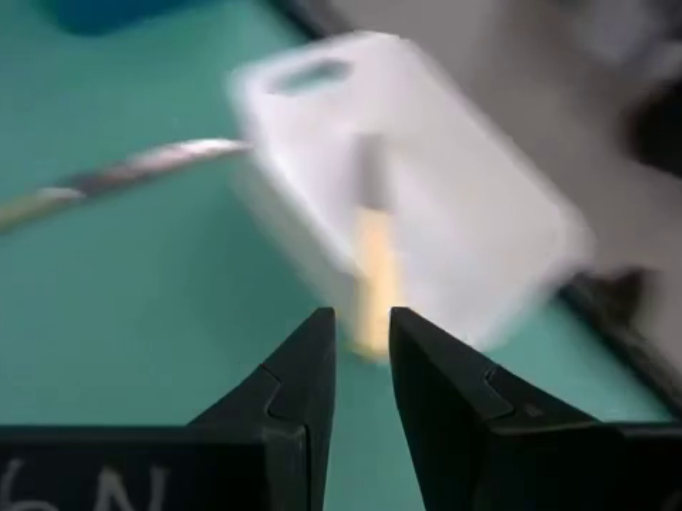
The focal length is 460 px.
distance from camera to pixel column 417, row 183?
362 millimeters.

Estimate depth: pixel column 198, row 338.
259 millimeters.

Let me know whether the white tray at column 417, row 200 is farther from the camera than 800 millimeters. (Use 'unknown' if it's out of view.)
No.

